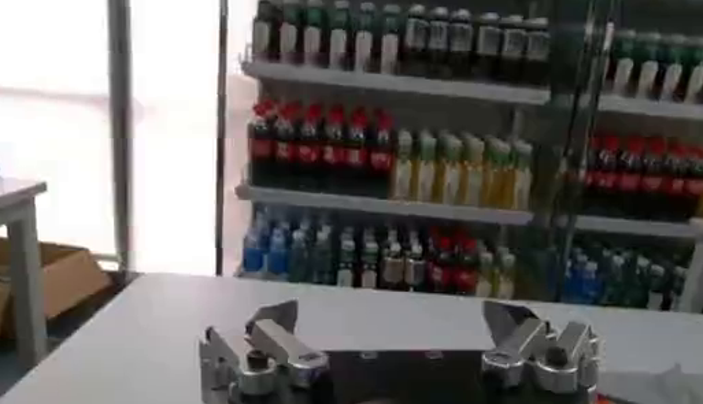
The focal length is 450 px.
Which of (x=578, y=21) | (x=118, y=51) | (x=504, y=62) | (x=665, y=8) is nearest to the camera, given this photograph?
(x=578, y=21)

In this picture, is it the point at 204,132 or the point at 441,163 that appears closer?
the point at 441,163

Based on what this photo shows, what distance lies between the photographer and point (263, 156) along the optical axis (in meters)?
1.347

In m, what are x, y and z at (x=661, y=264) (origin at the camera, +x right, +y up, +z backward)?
(1.000, -0.204, -1.419)

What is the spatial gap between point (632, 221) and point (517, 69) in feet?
1.877

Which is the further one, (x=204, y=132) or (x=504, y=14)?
(x=204, y=132)

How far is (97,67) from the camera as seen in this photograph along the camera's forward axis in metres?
1.914

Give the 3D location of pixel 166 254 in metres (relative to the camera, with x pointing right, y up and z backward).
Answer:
(-0.849, -0.239, -2.104)

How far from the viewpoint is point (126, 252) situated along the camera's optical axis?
208.2 centimetres

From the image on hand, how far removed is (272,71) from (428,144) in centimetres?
49.7

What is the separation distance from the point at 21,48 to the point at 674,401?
94.08 inches

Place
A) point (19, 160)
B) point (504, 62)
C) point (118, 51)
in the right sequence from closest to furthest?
point (504, 62), point (118, 51), point (19, 160)

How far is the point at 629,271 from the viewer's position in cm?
139.8

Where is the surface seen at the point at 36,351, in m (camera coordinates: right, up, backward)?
(-0.736, -0.349, -1.075)

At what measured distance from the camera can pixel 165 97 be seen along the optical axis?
1924 mm

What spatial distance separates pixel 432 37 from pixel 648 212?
0.864 meters

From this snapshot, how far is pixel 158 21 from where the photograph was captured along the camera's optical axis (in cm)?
184.6

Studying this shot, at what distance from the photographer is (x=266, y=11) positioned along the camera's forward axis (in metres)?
1.282

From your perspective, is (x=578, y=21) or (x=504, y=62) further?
(x=504, y=62)

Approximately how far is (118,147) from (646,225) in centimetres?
200.5

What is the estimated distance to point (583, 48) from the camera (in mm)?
1137

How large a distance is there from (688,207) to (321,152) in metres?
1.153

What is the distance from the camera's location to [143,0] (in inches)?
71.94
